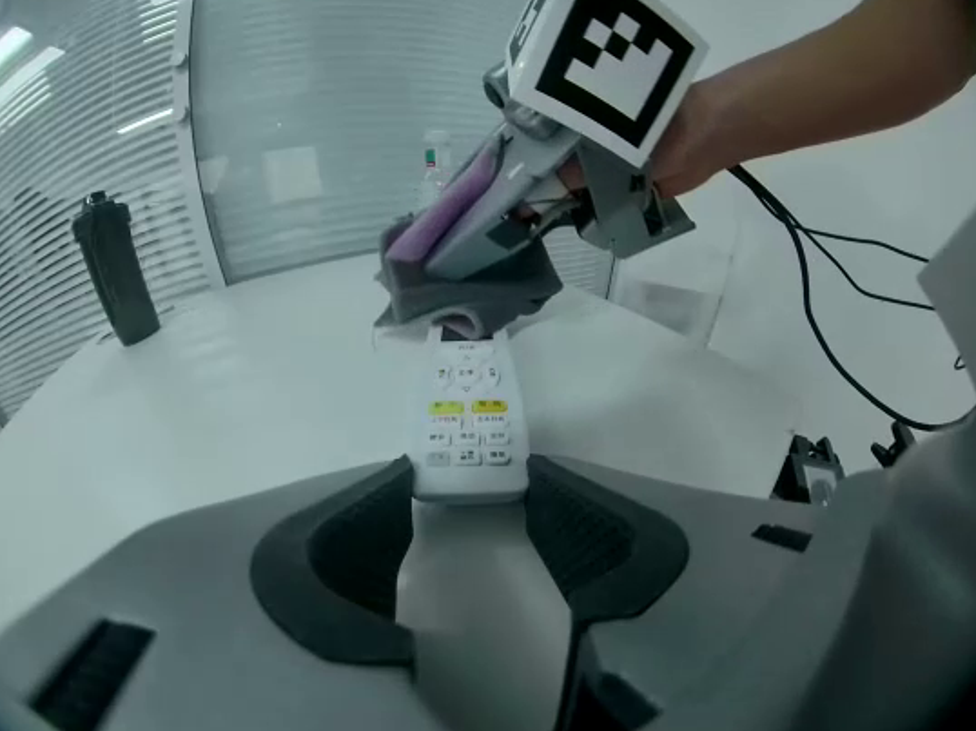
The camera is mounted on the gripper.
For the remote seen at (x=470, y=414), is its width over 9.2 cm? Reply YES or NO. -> NO
